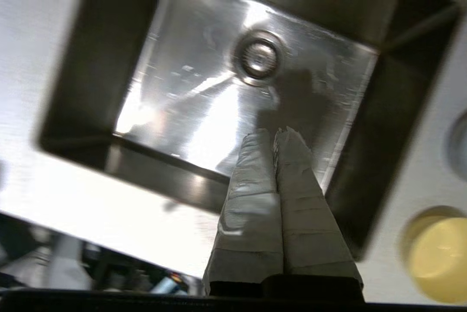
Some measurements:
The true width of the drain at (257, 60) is 4.0 inches.
